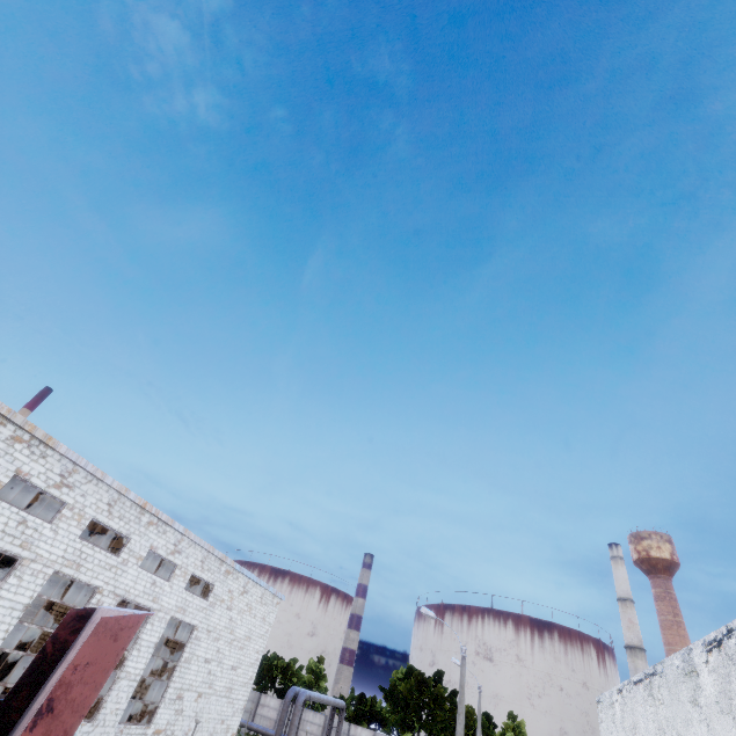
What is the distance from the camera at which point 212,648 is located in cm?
2698

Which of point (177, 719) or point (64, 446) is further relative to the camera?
point (177, 719)

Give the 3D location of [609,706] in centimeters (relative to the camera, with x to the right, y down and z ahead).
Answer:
(856, 1202, 1316)

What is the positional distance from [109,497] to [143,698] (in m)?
15.0

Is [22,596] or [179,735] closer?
[22,596]

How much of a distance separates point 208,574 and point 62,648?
24941 millimetres

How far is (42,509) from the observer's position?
30.3m

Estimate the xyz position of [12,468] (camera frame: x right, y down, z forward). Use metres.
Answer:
(-15.38, 4.37, 16.06)

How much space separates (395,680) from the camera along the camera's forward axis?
158ft

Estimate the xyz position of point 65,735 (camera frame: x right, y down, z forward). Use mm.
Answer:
(-2509, 3049, 3084)

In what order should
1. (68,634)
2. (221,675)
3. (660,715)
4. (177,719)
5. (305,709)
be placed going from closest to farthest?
(68,634), (660,715), (177,719), (221,675), (305,709)

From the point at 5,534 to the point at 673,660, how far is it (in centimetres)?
2343

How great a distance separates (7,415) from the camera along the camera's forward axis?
15.7 metres

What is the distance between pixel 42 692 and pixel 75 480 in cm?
1715

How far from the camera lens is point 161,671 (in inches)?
981

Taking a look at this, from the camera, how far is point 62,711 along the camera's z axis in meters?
3.12

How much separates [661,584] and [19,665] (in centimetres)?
9103

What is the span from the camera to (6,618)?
1583 cm

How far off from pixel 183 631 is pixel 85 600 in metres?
8.82

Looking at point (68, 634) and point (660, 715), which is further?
point (660, 715)

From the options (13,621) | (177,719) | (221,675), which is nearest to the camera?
(13,621)

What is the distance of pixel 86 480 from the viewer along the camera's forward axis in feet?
62.1

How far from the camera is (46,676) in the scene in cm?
511
